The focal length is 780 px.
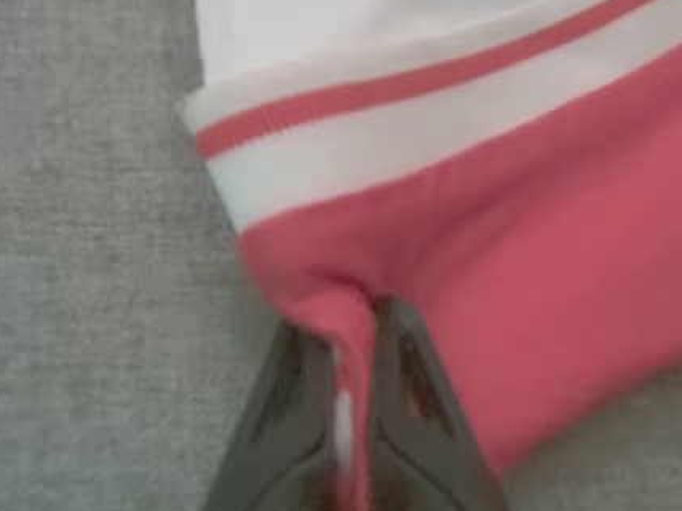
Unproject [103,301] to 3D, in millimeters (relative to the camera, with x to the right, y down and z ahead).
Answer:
(-30, 6, 100)

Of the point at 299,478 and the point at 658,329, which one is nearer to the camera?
the point at 299,478

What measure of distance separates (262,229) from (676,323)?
58 millimetres

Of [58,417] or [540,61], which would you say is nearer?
[58,417]

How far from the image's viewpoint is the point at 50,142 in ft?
0.361

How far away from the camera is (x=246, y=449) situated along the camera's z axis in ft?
0.254

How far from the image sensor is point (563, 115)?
11.7 centimetres

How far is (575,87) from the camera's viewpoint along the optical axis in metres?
0.119

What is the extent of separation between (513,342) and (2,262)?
6.7 cm

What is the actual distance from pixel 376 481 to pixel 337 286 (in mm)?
27

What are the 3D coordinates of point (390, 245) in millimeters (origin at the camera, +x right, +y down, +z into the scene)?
(7, -1, 102)

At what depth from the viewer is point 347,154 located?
0.335ft

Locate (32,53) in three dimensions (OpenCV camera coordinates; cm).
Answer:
(-4.7, -3.1, 11.8)

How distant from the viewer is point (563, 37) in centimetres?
12.2

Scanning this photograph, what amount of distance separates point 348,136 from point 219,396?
3.8cm

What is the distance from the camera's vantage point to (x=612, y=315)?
0.345 ft

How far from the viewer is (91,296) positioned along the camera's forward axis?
0.100 m

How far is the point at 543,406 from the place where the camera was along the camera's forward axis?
3.89 inches

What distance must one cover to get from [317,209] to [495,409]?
34 mm

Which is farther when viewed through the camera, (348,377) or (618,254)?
(618,254)

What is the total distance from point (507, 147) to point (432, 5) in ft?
0.092
